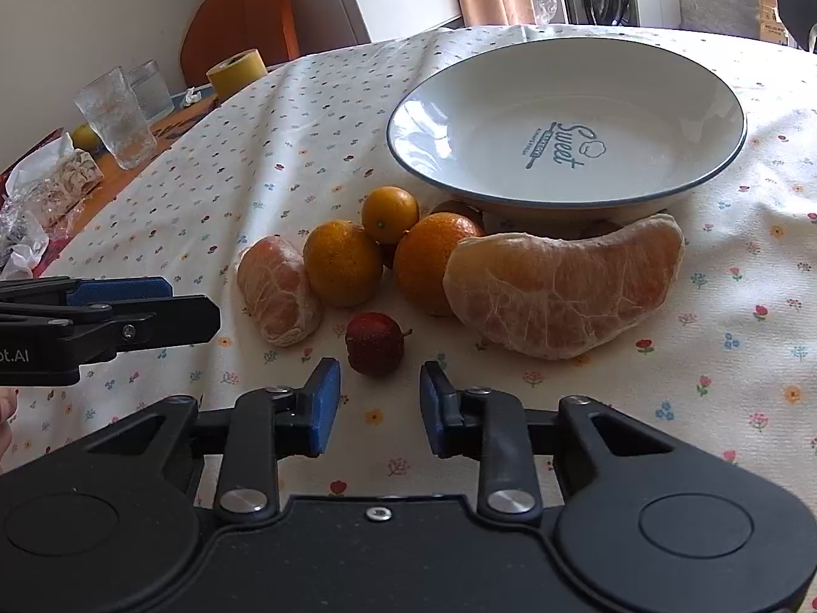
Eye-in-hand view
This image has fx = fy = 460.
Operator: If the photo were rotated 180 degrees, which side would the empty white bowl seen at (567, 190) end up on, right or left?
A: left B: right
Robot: A
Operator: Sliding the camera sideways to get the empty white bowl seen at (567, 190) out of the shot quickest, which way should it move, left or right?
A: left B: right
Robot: A
